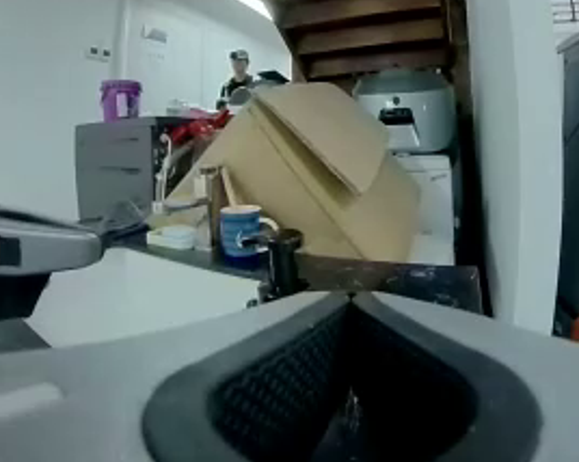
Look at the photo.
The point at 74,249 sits 21.2 centimetres from the camera.
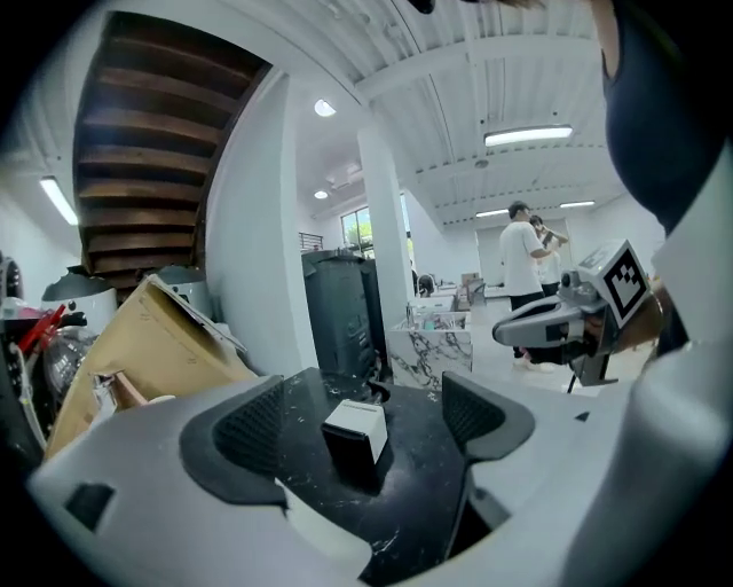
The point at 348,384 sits 39.3 centimetres from the camera.
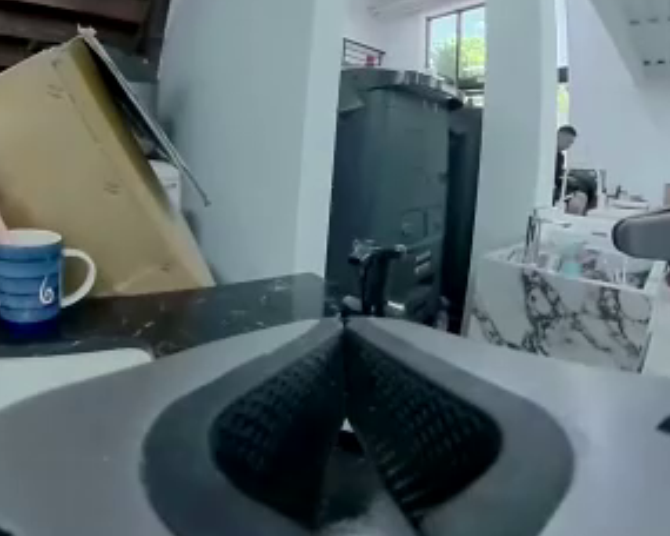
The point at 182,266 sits 47.3 centimetres from the camera.
